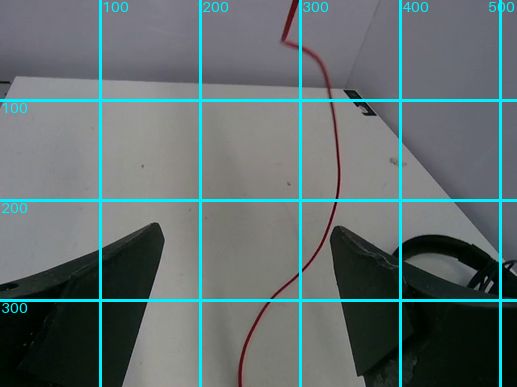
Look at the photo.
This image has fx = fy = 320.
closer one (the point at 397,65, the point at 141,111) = The point at 141,111
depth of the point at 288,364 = 30.5 centimeters
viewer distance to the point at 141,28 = 57.7 centimeters
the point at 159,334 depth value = 30.2 centimeters
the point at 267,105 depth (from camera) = 63.7 centimeters
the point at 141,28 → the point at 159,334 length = 53.7 centimeters
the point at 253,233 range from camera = 40.7 centimeters
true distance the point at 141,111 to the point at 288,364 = 45.8 centimeters
